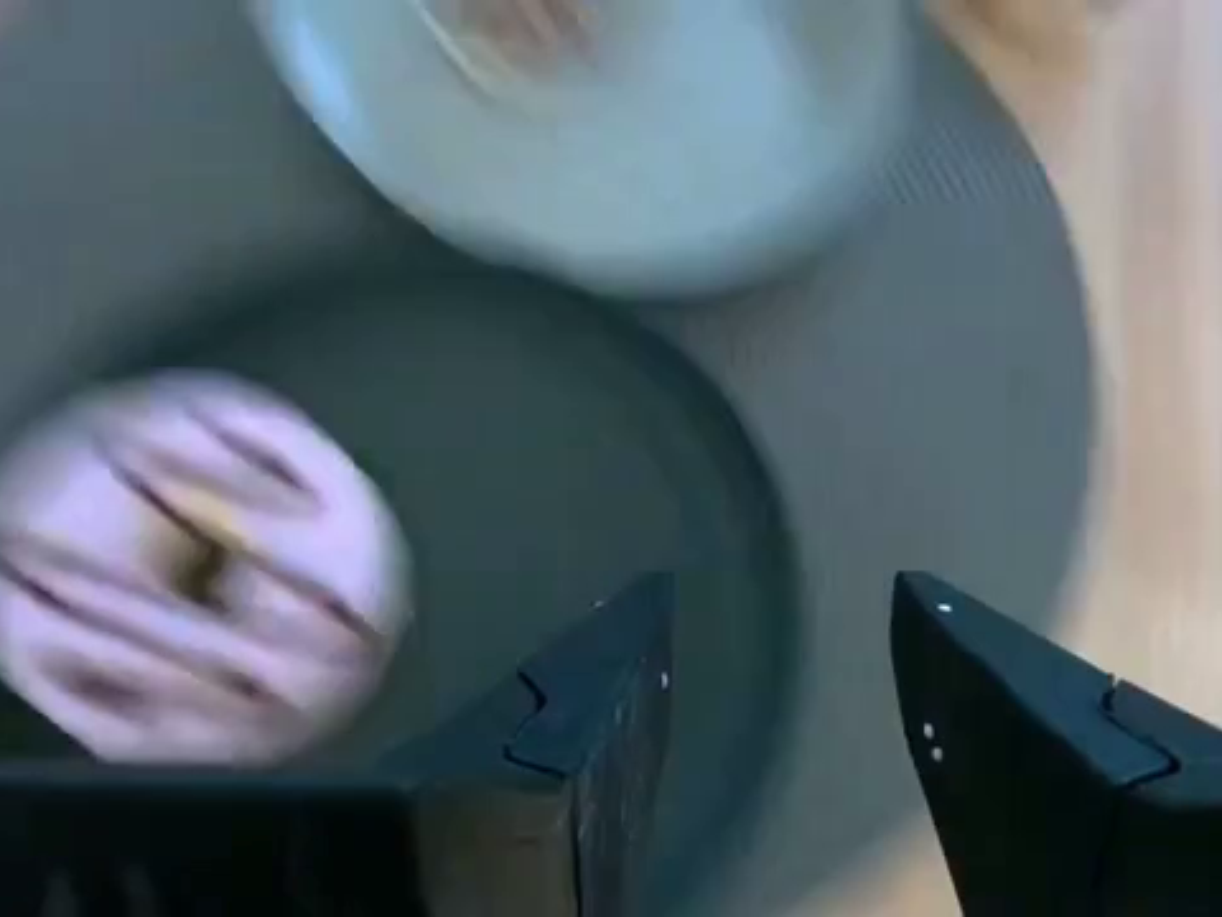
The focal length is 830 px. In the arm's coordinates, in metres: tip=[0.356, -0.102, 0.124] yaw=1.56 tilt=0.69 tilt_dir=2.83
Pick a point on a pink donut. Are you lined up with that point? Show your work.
Pink donut: at (184, 574)
Spot straight below the gripper: (614, 672)
Gap right in the picture ≈ -0.102 m
Gap up in the picture ≈ 0.017 m
Picture right, in the arm's axes = (cos(yaw), sin(yaw)) = (cos(1.56), sin(1.56)) = (0.011, 1.000)
Picture up, in the arm's axes = (-sin(yaw), cos(yaw)) = (-1.000, 0.011)
Move = gap right · picture right + gap up · picture up = -0.102 · (0.011, 1.000) + 0.017 · (-1.000, 0.011) = (-0.018, -0.102) m
Target = tip + move = (0.356, -0.102) + (-0.018, -0.102) = (0.338, -0.204) m
Length of the move = √((-0.018)² + (-0.102)²) = 0.104 m
Lined up (within 0.02 m)? 0.104 ≥ 0.02, so no
